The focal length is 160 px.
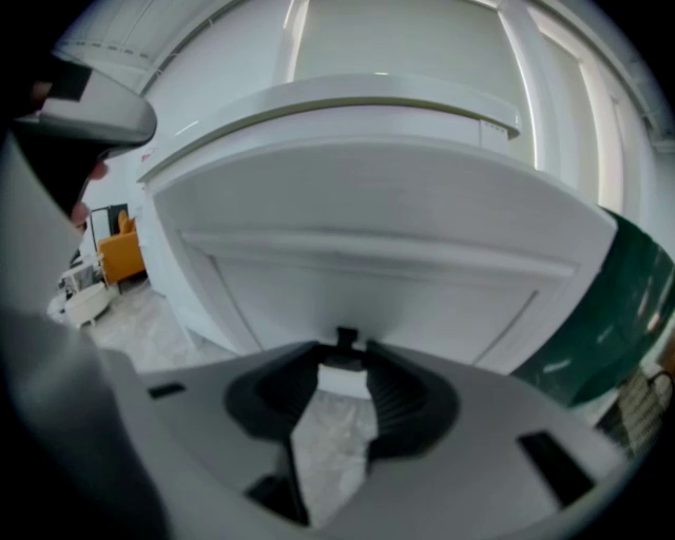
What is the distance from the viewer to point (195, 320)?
1.748 feet

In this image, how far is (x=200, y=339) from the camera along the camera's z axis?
0.628 meters

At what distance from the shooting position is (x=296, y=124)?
0.196 meters

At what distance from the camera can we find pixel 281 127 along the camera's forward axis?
0.201 meters

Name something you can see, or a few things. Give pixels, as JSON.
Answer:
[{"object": "small dark handle", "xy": [344, 339]}]

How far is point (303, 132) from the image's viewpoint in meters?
0.199

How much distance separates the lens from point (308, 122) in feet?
0.630
